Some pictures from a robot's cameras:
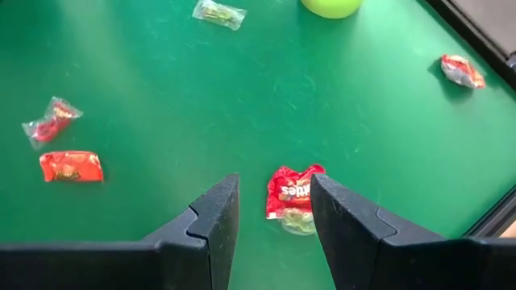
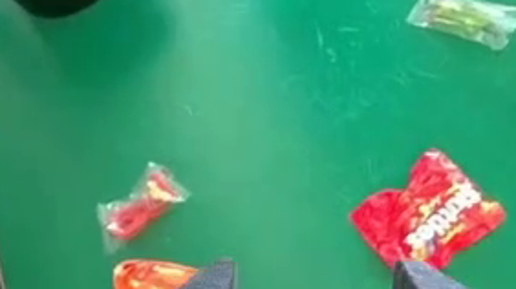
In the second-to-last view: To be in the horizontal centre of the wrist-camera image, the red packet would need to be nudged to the right.
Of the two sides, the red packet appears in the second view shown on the left.
